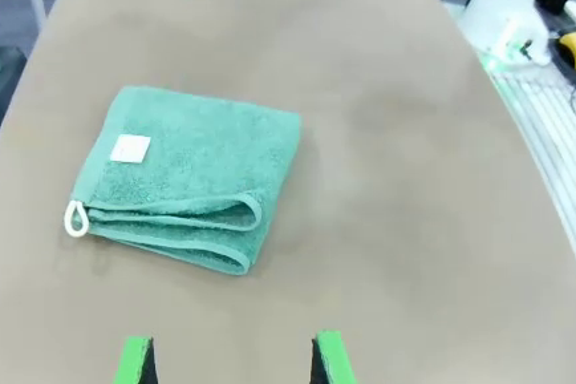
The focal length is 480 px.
the green towel physical width ... 17.8 cm
